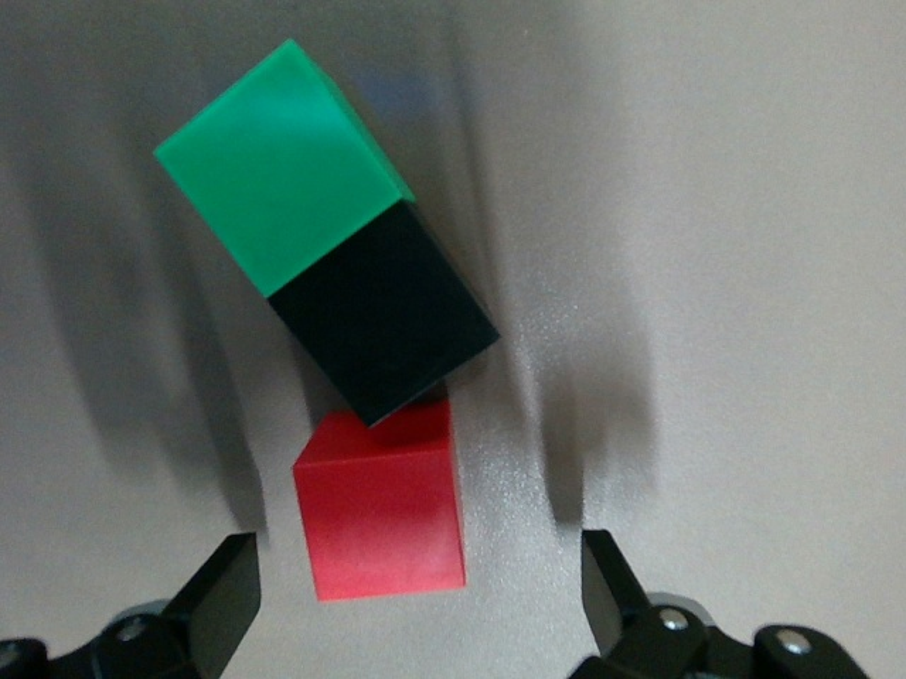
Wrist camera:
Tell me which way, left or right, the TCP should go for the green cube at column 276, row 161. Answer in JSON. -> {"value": "left"}
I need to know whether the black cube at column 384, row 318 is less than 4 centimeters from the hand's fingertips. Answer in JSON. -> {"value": false}
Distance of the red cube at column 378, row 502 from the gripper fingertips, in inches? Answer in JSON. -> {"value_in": 2.1}
